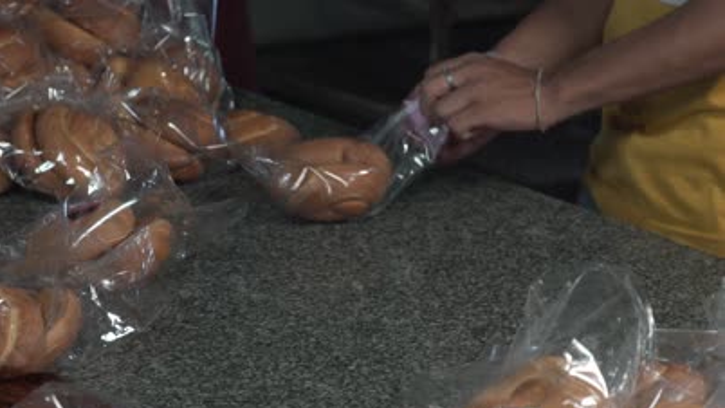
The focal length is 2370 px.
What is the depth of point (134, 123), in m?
2.25
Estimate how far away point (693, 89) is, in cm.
230.3
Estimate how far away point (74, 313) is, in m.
1.94
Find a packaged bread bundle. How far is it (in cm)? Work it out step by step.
Location: (345, 166)
Edge pixels: (258, 181), (439, 148)
Apparent size = sqrt((439 - 258)^2 + (181 - 148)^2) = 184 px
Actual size: about 17.0 cm
Depth = focal length * actual size / apparent size = 2370 * 17.0 / 184 = 219.0 cm
